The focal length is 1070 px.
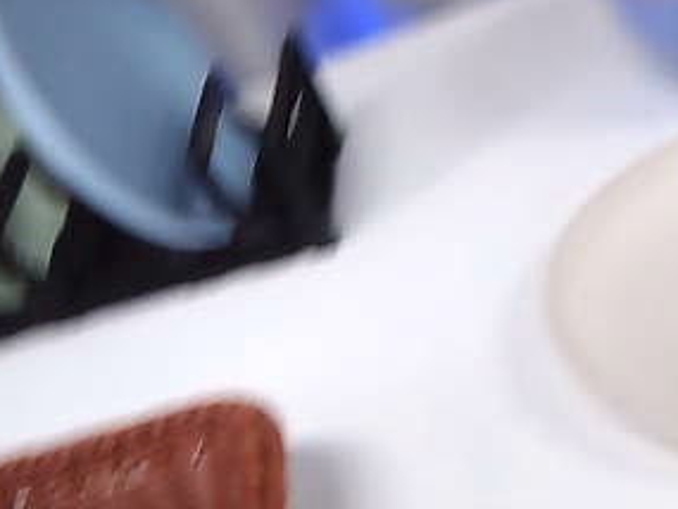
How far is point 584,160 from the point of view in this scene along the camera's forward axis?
0.580 meters

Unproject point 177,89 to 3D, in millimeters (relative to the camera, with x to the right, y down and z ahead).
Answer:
(-99, -100, 662)

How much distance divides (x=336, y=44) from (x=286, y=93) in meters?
0.216

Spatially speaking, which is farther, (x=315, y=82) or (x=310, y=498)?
(x=315, y=82)

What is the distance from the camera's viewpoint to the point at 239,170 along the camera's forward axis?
642mm

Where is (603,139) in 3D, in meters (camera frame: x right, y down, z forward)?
(0.138, -0.060, 0.588)

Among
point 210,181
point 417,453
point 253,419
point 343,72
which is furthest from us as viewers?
point 343,72

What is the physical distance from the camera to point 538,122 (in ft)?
2.055

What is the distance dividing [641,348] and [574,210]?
11.8 centimetres

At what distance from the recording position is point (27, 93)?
0.525 metres

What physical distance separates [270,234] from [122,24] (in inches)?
6.44

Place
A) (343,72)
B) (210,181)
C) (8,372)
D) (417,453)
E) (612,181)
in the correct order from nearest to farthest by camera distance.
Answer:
(417,453), (612,181), (210,181), (8,372), (343,72)

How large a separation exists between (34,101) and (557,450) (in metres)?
0.297

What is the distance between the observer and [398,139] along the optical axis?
671mm

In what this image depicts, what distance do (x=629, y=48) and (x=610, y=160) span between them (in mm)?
107

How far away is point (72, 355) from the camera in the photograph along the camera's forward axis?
62.4 centimetres

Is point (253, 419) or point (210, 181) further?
point (210, 181)

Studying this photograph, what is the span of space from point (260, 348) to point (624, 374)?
0.200 m

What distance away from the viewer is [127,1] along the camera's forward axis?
0.661m

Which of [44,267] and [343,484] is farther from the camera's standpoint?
[44,267]

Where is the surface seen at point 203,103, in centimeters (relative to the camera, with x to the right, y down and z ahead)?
(-7.8, -8.7, 62.7)

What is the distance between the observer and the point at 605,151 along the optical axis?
579 mm

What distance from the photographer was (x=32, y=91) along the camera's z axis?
526mm
